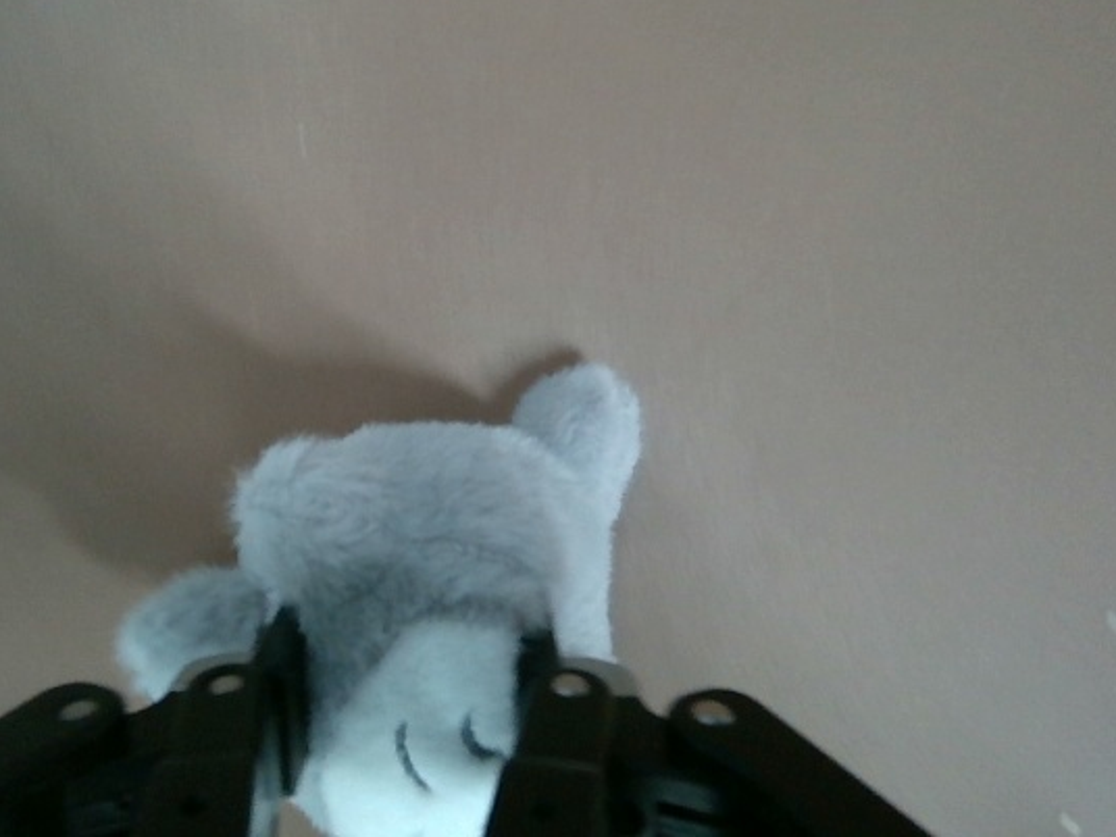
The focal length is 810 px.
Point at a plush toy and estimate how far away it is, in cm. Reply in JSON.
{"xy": [423, 546], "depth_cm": 13.6}
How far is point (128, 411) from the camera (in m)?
0.170
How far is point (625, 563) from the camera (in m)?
0.195
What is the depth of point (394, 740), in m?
0.129
